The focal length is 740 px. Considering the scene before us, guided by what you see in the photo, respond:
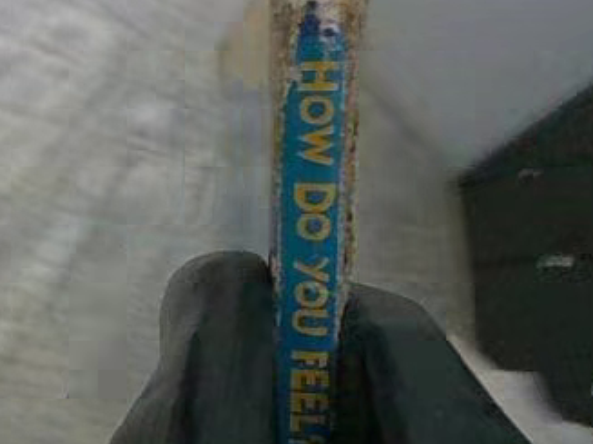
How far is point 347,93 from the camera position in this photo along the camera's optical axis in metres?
0.080

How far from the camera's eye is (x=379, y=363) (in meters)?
0.073

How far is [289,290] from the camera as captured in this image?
0.267 feet

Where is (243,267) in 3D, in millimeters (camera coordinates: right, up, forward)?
(-6, -5, 89)

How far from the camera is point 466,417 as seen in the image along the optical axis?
0.223 feet

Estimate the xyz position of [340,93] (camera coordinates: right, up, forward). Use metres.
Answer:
(0.004, 0.014, 0.079)

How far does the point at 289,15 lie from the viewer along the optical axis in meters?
0.080

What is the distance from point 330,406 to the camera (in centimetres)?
8.3

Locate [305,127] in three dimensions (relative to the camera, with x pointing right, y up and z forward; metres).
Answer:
(0.001, 0.010, 0.080)

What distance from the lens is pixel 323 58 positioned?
0.258ft

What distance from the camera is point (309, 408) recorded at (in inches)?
3.27

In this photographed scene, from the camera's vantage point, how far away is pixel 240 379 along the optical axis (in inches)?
2.69
